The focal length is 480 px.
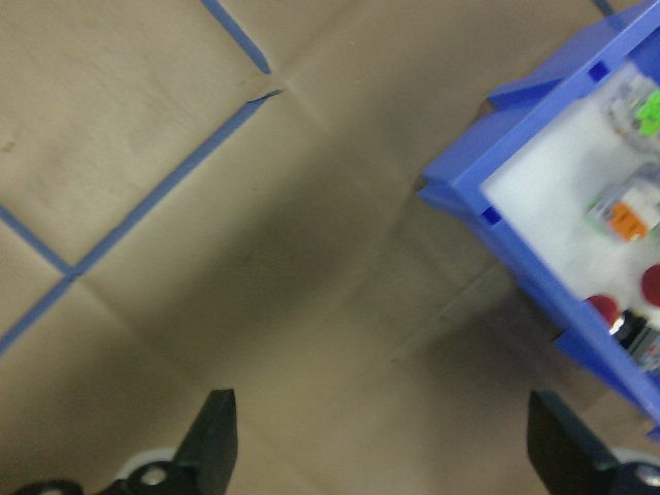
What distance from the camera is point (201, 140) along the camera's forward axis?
1.264 ft

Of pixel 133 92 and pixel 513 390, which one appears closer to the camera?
pixel 133 92

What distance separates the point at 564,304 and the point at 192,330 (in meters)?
0.296

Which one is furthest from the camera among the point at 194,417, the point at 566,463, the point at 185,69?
the point at 194,417

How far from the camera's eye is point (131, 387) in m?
0.424

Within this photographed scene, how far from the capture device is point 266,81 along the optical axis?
14.95 inches

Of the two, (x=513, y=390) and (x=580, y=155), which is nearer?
(x=580, y=155)

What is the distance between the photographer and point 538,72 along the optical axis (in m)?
0.367

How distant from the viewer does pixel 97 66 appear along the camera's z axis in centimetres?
36.8

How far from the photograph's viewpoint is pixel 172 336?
41.7 cm

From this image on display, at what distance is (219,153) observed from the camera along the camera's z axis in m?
0.388

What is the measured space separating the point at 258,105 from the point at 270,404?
0.264 m

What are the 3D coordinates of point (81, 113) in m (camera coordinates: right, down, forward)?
(-0.198, -0.105, 0.374)

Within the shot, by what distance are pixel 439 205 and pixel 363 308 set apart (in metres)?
0.115

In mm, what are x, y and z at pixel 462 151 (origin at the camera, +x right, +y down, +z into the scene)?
(99, -75, 369)

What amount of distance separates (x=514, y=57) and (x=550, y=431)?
0.347 metres

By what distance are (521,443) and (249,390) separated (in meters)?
0.267

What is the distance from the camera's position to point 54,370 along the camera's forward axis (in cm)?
41.6

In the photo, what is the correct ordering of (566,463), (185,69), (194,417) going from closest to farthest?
(566,463) → (185,69) → (194,417)

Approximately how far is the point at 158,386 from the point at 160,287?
0.092m

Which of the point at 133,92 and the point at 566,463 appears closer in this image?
the point at 566,463

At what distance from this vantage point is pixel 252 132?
1.269ft

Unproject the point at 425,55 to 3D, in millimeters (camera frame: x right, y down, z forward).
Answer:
(73, -156, 385)
